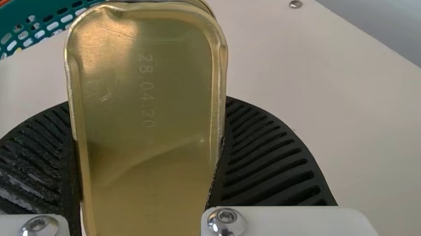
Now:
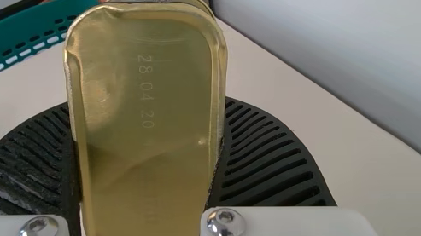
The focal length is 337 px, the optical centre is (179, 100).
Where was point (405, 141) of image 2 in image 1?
out of view
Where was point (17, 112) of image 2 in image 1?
[58, 90]
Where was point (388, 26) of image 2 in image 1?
out of view
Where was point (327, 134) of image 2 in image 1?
out of view
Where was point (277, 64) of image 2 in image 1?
[378, 52]
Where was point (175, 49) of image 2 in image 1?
moved
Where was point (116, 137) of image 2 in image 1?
moved
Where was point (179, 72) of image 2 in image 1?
moved
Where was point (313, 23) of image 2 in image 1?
out of view
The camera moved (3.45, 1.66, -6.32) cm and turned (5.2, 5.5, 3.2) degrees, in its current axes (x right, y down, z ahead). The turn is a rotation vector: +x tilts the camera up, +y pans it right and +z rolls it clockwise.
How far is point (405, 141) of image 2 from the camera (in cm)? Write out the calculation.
Same point in image 1: out of view, so can't triangulate
Depth by eye ~ 32.6 cm
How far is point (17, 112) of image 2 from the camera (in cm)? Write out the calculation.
Same point in image 1: (58, 90)
Lens distortion: small
Without the rotation = (58, 90) rotated by (-5.2, -5.5, -3.2) degrees = (20, 129)
Shift in y = 129 - 112 = 17 px
Pixels from centre = 129 - 100 = 29 px
Depth = (focal length * move down - pixels from centre * move ahead) / shift = (337 * 1.66 - 29 * (-6.32)) / 17 = (559.42 - (-183.28)) / 17 = 742.7 / 17 = 43.7 cm
